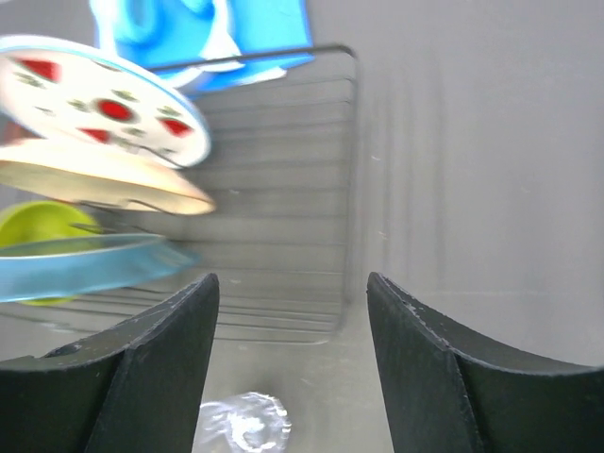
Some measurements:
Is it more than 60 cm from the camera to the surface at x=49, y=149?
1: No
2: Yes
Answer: 1
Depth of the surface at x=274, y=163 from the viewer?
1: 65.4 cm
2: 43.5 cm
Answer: 2
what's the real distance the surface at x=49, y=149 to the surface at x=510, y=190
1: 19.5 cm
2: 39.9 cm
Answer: 2
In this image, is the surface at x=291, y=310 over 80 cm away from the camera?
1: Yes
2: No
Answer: 2
